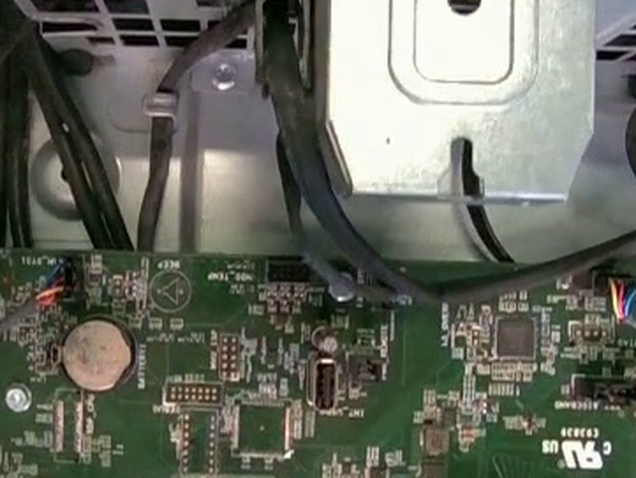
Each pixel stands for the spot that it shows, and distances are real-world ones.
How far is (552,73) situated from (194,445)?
0.137m

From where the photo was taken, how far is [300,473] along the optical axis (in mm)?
204

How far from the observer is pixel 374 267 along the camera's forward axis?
0.163 m

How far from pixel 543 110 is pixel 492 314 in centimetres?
9.4

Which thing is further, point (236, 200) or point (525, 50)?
point (236, 200)

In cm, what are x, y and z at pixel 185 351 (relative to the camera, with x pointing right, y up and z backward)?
(-3.9, -3.3, -20.2)

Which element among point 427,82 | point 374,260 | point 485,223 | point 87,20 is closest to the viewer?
point 427,82

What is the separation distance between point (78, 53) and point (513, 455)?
0.179 metres

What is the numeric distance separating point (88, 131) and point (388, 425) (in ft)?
0.427

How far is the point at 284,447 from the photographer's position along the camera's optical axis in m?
0.204

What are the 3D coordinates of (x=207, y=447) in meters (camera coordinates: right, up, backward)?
(-0.033, -0.061, -0.201)

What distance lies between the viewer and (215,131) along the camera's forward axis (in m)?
0.220

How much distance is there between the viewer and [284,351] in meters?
0.205

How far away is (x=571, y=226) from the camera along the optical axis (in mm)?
232

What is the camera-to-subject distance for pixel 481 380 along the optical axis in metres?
0.212

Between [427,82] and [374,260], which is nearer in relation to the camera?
[427,82]

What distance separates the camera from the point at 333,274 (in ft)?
0.505
